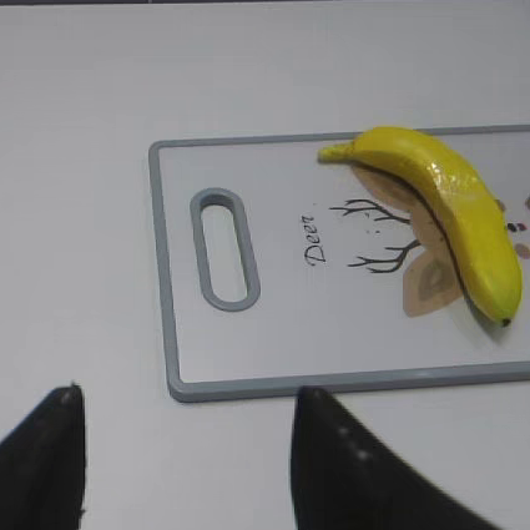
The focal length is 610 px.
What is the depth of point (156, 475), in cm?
34.1
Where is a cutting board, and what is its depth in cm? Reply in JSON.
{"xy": [352, 302], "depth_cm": 40.8}
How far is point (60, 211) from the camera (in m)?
0.462
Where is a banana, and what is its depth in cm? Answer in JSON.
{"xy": [410, 155], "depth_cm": 45.7}
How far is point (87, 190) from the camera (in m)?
0.476
